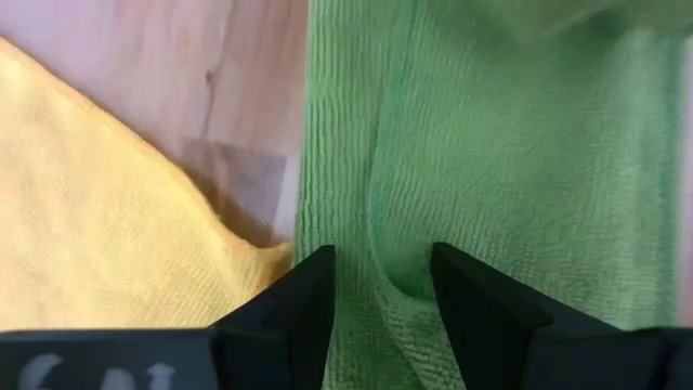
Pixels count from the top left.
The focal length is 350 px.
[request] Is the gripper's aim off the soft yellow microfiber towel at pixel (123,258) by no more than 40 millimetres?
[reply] no
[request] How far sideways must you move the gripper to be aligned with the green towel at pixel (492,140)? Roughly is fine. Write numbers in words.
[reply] right: thirty-five millimetres
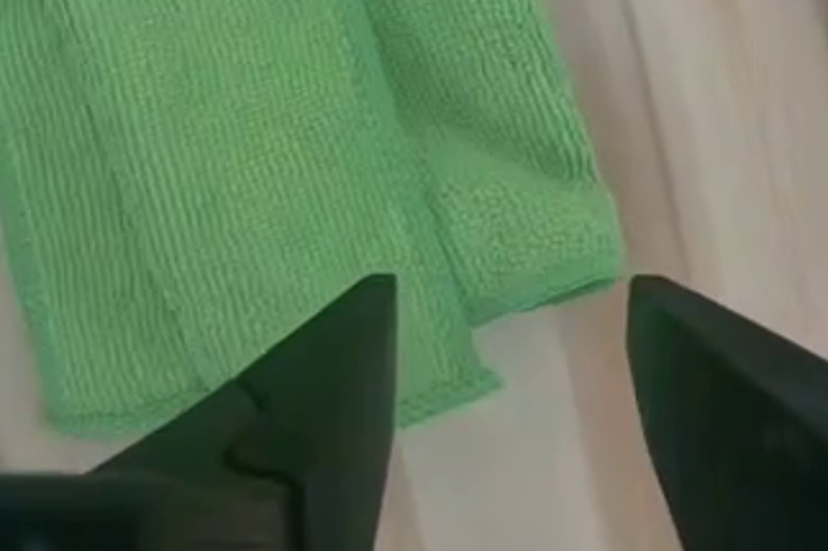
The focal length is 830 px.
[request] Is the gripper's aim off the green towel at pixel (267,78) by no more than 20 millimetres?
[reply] no
